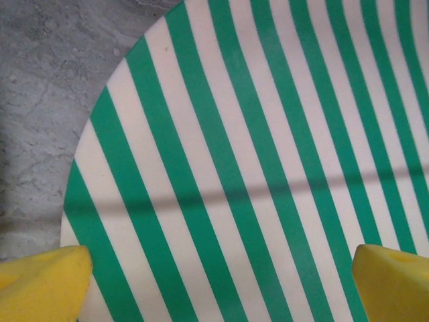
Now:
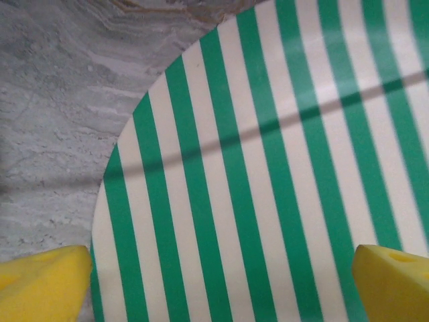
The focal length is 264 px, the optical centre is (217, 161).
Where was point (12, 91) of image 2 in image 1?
[23, 80]
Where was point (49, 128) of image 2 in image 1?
[67, 125]
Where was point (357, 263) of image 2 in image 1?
on the gripper
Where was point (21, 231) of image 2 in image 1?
[34, 250]
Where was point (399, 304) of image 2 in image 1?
on the gripper
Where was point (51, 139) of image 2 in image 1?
[69, 139]
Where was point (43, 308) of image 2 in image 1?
on the gripper
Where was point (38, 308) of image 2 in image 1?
on the gripper
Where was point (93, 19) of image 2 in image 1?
out of view
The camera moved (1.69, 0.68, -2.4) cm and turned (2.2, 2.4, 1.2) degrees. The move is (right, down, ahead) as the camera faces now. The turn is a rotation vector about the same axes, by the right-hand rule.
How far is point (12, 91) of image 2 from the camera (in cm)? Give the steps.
Same point in image 1: (23, 80)
Lens distortion: small
With the camera's turn undone = (23, 80) rotated by (-2.2, -2.4, -1.2) degrees = (6, 93)
Parallax in x = 6 - 12 = -6 px, too small to triangulate
Depth ≈ 11.7 cm
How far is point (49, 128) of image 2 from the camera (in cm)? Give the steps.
Same point in image 1: (67, 125)
Lens distortion: small
With the camera's turn undone = (67, 125) rotated by (-2.2, -2.4, -1.2) degrees = (52, 138)
Parallax in y = 138 - 128 = 10 px
Pixels from centre = 138 - 161 = -23 px
Depth = (focal length * move down - pixels from centre * move ahead) / parallax = (264 * 0.68 - (-23) * (-2.4)) / 10 = (179.52 - 55.2) / 10 = 124.32 / 10 = 12.4 cm
